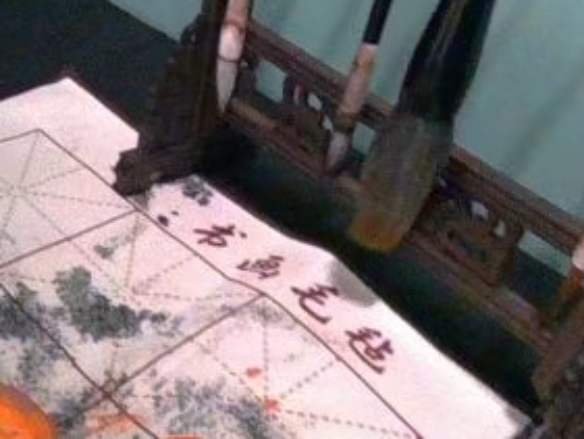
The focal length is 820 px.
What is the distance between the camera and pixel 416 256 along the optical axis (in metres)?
0.387

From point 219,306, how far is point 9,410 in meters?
0.122

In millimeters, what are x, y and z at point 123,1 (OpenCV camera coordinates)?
(-139, -180, 666)

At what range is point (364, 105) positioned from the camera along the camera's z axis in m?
0.383

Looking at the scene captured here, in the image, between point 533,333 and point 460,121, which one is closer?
point 533,333

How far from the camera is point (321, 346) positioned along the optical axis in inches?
15.42

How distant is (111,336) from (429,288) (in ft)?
0.559

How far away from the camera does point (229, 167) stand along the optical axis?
0.508 metres

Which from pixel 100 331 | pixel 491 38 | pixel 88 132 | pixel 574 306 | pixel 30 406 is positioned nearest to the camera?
pixel 30 406

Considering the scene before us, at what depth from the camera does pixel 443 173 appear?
1.197 ft

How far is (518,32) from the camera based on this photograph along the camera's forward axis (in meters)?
0.461

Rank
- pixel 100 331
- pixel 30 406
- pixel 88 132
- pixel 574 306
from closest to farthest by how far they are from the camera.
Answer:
pixel 30 406, pixel 574 306, pixel 100 331, pixel 88 132

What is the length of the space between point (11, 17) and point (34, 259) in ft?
0.946

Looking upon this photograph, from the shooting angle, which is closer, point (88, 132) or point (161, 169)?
point (161, 169)

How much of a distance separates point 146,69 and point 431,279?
0.266 metres

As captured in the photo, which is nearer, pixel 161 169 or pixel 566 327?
pixel 566 327

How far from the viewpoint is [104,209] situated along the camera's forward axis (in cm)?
45.4

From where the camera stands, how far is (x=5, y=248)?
410 mm

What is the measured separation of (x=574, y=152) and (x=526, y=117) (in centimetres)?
3.1

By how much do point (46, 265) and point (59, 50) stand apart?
0.238 m

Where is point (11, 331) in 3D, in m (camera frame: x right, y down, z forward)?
(-0.131, 0.053, 0.367)

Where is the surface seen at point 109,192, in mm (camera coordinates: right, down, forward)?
(-106, -16, 467)

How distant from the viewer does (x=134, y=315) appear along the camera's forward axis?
394mm
